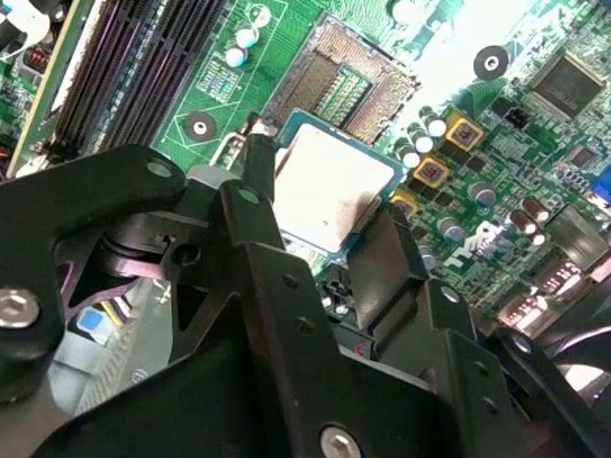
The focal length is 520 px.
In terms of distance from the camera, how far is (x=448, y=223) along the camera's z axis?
213mm

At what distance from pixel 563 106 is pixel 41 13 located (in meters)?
0.179

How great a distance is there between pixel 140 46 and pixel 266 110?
48mm

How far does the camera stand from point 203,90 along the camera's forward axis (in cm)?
18.4

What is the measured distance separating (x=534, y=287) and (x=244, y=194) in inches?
6.79

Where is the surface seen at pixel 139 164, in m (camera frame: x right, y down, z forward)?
(-0.034, -0.013, 0.104)

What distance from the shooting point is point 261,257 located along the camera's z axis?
0.090 m

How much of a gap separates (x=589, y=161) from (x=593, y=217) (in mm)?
25

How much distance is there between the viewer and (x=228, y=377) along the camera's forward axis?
7.2cm

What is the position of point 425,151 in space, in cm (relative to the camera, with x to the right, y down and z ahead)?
(4.4, -2.8, 19.1)

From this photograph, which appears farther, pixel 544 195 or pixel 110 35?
pixel 544 195

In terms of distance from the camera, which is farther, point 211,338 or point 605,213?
point 605,213

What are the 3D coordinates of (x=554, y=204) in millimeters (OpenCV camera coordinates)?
(101, -10, 215)

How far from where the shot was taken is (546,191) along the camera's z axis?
0.694 ft

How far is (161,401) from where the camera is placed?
0.064m

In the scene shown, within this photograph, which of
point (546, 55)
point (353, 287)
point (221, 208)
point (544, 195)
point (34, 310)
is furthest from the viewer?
point (544, 195)

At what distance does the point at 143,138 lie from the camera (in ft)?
0.626

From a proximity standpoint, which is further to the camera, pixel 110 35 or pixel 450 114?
pixel 450 114

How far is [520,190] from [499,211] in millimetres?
11

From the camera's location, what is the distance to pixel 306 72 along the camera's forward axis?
180 millimetres

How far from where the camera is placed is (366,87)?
7.18 inches

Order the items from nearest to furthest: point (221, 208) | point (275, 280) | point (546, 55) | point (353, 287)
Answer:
point (275, 280) → point (221, 208) → point (353, 287) → point (546, 55)
